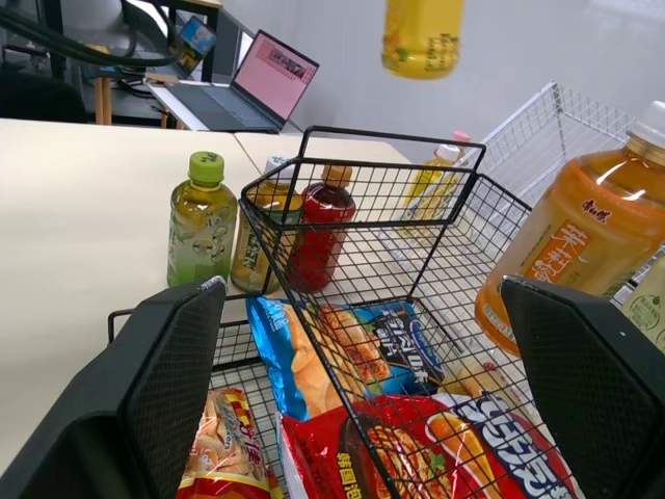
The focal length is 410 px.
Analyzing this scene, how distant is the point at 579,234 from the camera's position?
199mm

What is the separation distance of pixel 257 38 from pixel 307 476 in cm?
133.9

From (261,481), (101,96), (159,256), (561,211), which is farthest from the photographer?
(101,96)

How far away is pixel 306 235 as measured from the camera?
41.0 cm

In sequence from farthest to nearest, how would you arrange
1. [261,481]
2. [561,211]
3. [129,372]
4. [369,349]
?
[369,349] > [261,481] > [561,211] > [129,372]

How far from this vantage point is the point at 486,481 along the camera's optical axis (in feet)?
0.78

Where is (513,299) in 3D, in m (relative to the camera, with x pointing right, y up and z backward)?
(0.044, -0.012, -0.100)

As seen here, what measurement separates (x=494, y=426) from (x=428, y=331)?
13.0 centimetres

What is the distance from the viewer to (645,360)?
0.206 ft

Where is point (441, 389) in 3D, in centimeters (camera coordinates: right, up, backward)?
(8.3, -10.9, -32.0)

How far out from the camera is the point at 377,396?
285 millimetres

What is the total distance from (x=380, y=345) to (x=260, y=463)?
0.12 meters

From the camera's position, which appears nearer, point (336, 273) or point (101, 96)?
point (336, 273)

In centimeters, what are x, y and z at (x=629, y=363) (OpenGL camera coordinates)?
(4.6, -1.7, -6.2)

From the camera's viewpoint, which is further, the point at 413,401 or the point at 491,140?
the point at 491,140

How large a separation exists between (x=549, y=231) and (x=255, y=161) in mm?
553

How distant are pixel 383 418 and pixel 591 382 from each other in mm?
220

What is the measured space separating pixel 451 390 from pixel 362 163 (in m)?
0.18

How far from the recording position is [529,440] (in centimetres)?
26.2

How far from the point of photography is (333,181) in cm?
40.3

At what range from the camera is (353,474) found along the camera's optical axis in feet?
0.77

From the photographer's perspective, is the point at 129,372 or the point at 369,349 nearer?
the point at 129,372

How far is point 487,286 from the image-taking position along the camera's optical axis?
26.0 cm
